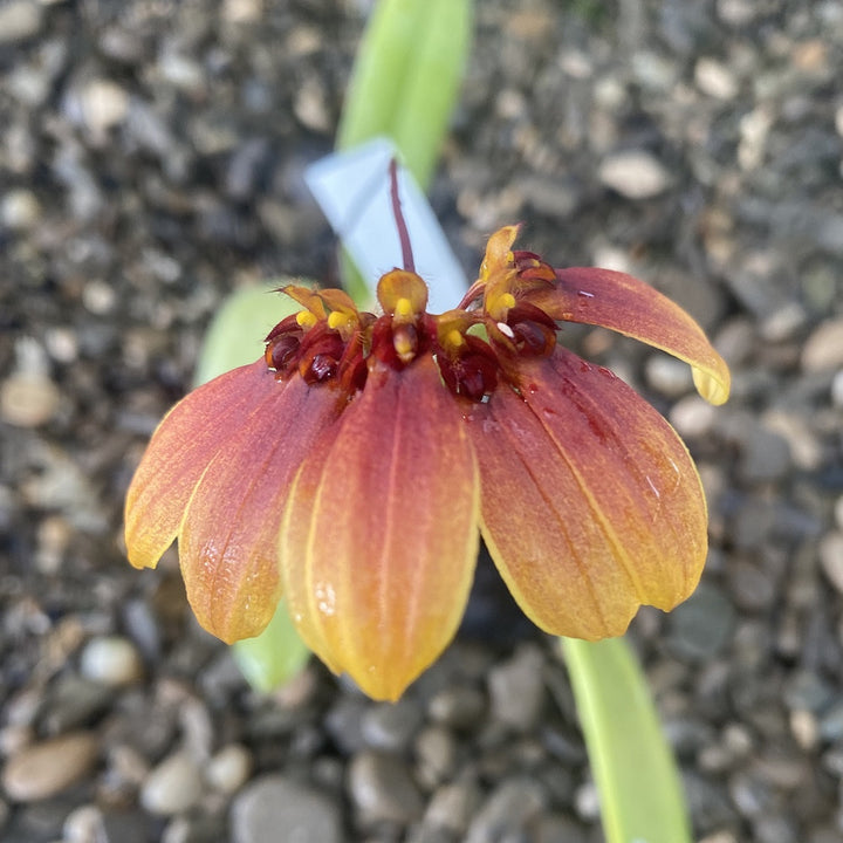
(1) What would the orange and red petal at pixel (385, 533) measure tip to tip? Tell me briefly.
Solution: close to 1.1 in
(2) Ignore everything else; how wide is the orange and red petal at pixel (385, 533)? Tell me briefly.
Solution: 0.7 in, roughly.
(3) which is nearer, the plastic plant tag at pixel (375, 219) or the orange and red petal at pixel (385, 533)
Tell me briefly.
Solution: The orange and red petal, it seems.
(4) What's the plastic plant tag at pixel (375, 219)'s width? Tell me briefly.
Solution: I'd estimate 0.5 in.
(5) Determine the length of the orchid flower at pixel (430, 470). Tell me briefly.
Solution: close to 2.2 in
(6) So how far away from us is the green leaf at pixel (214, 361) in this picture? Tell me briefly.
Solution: I'd say 7.0 in.
